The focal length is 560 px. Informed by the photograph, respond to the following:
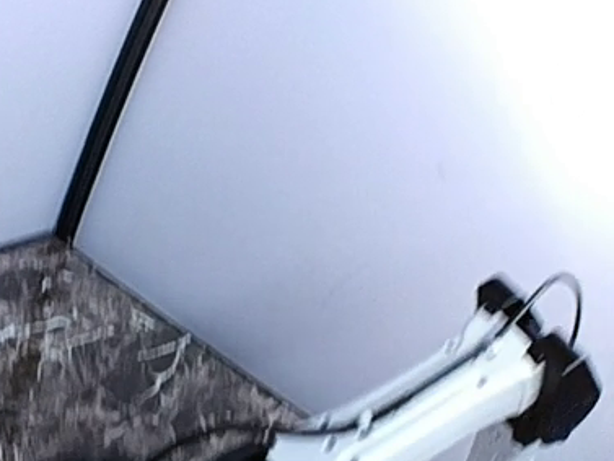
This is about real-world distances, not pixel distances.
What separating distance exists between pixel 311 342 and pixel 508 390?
0.54 m

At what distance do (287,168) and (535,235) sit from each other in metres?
0.36

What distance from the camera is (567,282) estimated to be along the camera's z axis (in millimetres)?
721

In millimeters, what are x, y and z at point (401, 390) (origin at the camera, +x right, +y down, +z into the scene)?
(62, 100, 343)

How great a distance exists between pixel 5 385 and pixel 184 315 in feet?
1.29

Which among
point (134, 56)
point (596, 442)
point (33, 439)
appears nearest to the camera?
point (33, 439)

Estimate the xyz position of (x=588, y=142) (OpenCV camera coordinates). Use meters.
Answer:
(0.376, -0.122, 0.678)

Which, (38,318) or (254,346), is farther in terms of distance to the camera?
(254,346)

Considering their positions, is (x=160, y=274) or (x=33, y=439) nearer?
(x=33, y=439)

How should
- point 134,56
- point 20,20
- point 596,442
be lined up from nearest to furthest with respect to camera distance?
point 20,20
point 596,442
point 134,56

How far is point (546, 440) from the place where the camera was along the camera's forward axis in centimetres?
36.6

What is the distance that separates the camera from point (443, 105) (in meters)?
0.73

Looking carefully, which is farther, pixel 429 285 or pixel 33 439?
pixel 429 285

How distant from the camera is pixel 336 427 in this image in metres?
0.33

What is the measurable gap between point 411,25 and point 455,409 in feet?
1.84

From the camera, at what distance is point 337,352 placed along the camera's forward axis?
838 millimetres

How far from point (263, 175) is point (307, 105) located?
124 millimetres

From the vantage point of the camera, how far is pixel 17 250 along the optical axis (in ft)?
2.54

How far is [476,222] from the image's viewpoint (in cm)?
74.3

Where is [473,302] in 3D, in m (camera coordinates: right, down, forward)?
(0.236, 0.096, 0.763)

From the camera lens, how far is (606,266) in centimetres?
69.5

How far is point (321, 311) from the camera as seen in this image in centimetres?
83.4

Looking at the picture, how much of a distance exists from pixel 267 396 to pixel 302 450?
19.04 inches
